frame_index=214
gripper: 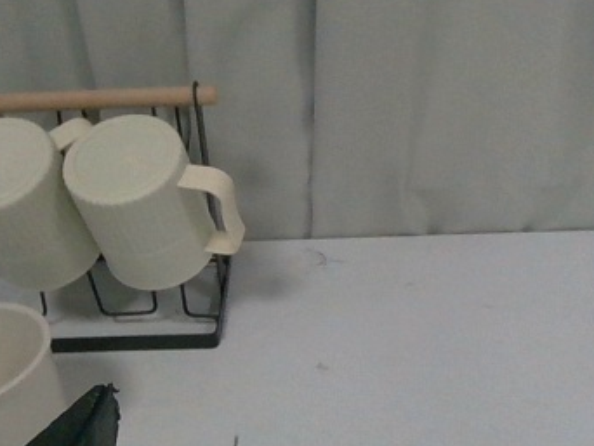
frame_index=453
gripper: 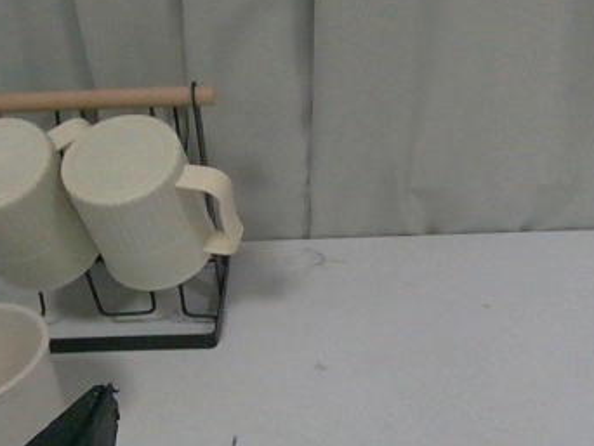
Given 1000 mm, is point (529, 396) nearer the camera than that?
Yes.
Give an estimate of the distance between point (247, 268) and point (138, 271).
153 mm.
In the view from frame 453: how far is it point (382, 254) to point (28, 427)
334 mm.
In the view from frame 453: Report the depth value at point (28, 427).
372 mm.
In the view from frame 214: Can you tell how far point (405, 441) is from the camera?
425 mm.
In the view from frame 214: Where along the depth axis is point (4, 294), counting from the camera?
556 mm.
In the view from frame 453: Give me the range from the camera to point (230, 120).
557 mm.
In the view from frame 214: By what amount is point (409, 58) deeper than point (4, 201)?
112 mm.
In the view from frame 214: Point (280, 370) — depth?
485 mm.
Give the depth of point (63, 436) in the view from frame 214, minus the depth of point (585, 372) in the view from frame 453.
-387 mm.
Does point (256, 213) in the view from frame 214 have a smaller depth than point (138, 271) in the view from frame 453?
No.
